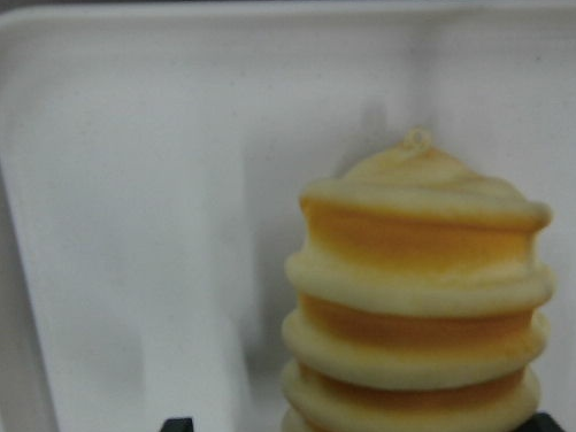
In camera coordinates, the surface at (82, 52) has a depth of 134 millimeters.
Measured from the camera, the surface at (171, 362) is 160 millimeters away.
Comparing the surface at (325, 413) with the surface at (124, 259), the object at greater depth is the surface at (124, 259).
